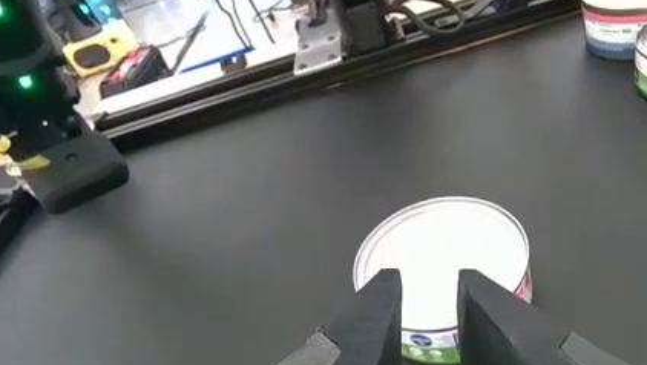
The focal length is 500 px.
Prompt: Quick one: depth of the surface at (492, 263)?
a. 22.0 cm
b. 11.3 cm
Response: a

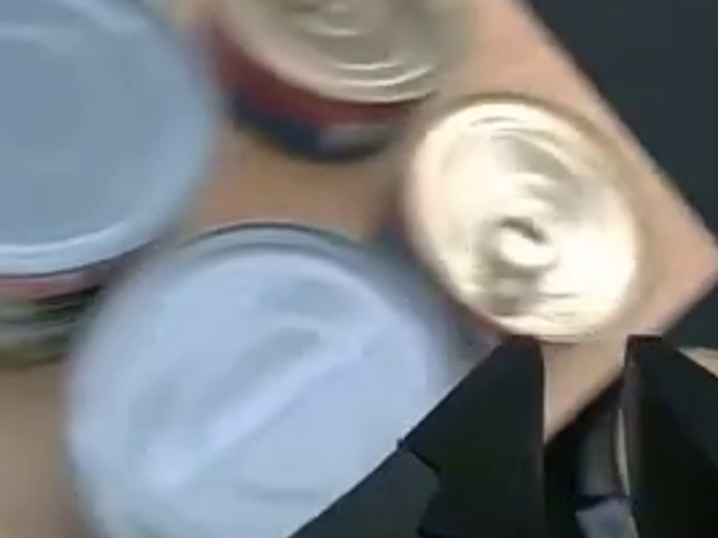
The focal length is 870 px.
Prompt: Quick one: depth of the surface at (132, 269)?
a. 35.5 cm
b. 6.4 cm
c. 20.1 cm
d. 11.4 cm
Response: c

